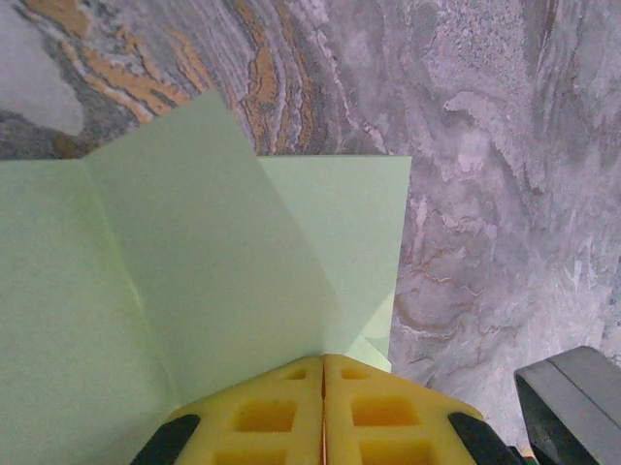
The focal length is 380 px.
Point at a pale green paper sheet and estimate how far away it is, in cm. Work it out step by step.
Location: (178, 263)
Endpoints: (204, 95), (204, 394)
Size in pixels = 394 - 95 = 299 px
Real size ~ 5.4 cm
Distance = focal length * real size / size in pixels = 380 * 5.4 / 299 = 6.9 cm
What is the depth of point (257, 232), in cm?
7.3
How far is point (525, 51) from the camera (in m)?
0.15
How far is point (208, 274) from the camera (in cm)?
6.8
